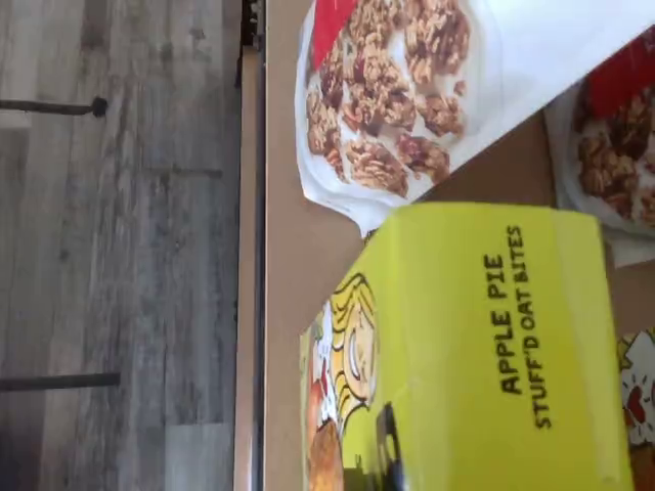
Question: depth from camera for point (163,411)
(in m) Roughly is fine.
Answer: 0.93 m

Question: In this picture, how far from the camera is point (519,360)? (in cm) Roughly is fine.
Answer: 12 cm

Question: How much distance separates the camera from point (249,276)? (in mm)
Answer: 953 mm

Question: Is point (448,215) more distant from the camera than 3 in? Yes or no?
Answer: Yes

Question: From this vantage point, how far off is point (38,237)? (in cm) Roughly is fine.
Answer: 98 cm

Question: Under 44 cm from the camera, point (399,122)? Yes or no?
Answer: Yes

